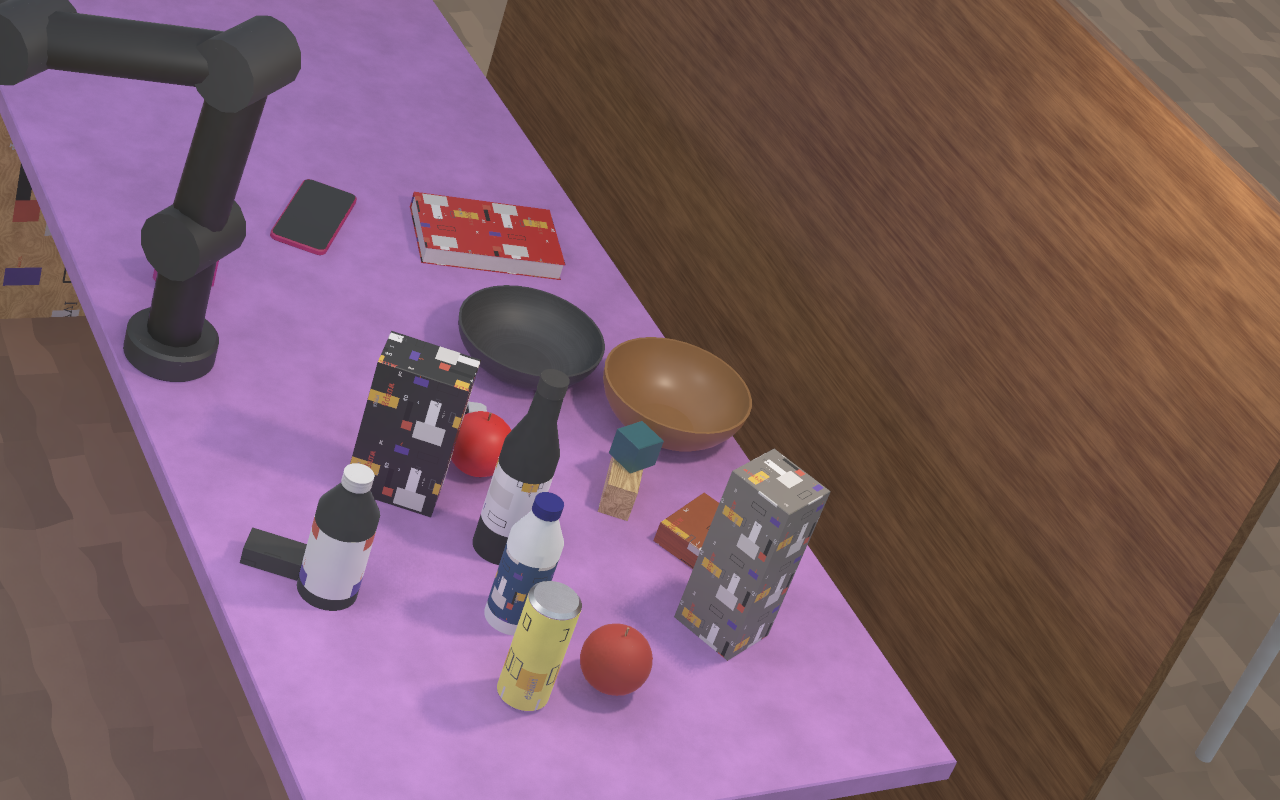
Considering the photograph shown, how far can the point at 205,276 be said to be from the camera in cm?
244.0

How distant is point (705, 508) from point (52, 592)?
1077 mm

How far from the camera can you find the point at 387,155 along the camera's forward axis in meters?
2.987

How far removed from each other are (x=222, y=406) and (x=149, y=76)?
1.281ft

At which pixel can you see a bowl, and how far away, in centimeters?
[676,392], 272.6 centimeters

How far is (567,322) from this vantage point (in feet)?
9.004

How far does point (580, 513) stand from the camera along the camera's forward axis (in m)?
2.511

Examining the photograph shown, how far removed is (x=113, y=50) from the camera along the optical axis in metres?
2.259

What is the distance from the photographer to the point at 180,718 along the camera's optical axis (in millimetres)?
3020

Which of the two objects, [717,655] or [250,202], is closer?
[717,655]

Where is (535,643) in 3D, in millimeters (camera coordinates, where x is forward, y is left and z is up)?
(2184, 100, -234)

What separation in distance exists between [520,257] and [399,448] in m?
0.518

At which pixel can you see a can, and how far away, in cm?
[539,646], 218.5 cm

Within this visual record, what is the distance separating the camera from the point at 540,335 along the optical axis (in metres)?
2.743

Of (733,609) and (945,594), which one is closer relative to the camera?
(733,609)

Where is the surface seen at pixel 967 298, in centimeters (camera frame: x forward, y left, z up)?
(264.4, -38.0, 11.8)

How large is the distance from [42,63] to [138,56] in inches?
3.75

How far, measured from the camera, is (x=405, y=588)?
7.657 feet

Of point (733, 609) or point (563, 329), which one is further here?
point (563, 329)
